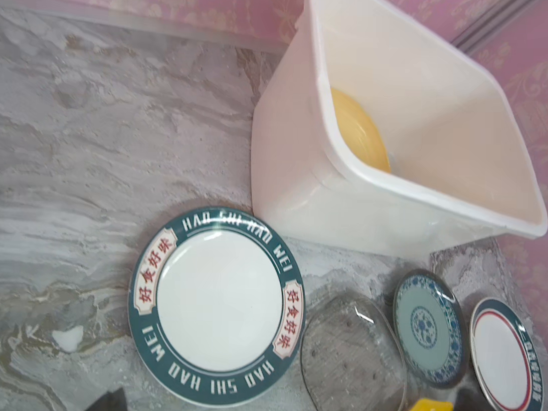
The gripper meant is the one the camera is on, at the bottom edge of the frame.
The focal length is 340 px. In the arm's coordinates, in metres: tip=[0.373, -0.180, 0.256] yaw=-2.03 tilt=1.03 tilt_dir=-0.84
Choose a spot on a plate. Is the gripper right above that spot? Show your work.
Plate: pixel (217, 309)
Spot straight below the gripper: (138, 398)
Error right in the picture ≈ 0.061 m
Error up in the picture ≈ 0.075 m
Picture right, in the arm's axes = (cos(yaw), sin(yaw)) = (cos(-2.03), sin(-2.03)) = (-0.443, -0.896)
Picture up, in the arm's axes = (-sin(yaw), cos(yaw)) = (0.896, -0.443)
Move = error right × picture right + error up × picture up = 0.061 × (-0.443, -0.896) + 0.075 × (0.896, -0.443) = (0.040, -0.088) m
New position = tip + move = (0.373, -0.180) + (0.040, -0.088) = (0.413, -0.268) m
Distance to move = √(0.040² + (-0.088)²) = 0.097 m
Lined up (within 0.02 m)? 0.097 ≥ 0.02, so no
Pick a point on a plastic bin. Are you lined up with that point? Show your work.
Plastic bin: pixel (431, 194)
Spot straight below the gripper: (138, 398)
Error right in the picture ≈ 0.178 m
Error up in the picture ≈ 0.145 m
Picture right, in the arm's axes = (cos(yaw), sin(yaw)) = (cos(-2.03), sin(-2.03)) = (-0.443, -0.896)
Picture up, in the arm's axes = (-sin(yaw), cos(yaw)) = (0.896, -0.443)
Move = error right × picture right + error up × picture up = 0.178 × (-0.443, -0.896) + 0.145 × (0.896, -0.443) = (0.051, -0.224) m
New position = tip + move = (0.373, -0.180) + (0.051, -0.224) = (0.424, -0.404) m
Distance to move = √(0.051² + (-0.224)²) = 0.230 m
Lined up (within 0.02 m)? 0.230 ≥ 0.02, so no
